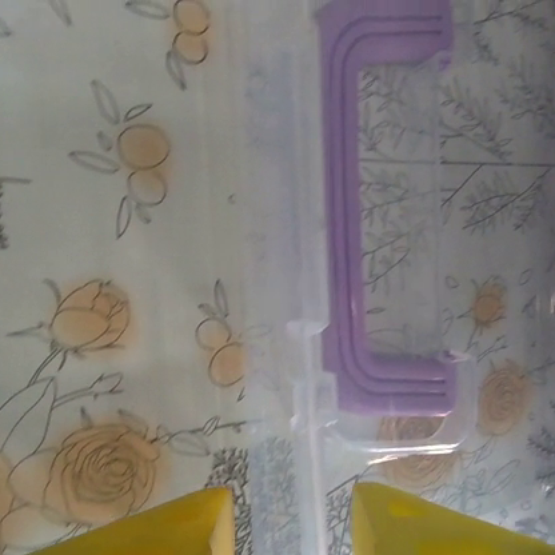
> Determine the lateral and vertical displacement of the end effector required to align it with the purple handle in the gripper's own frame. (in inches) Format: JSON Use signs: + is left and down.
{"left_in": -0.9, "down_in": -3.2}
